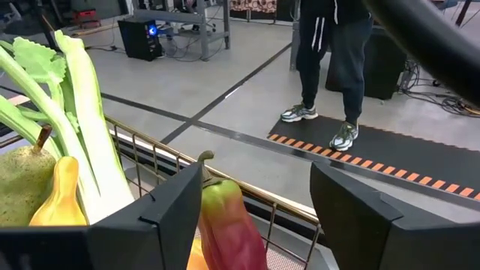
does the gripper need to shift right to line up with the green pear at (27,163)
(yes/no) no
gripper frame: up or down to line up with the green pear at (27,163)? down
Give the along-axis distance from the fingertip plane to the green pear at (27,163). 0.07 meters
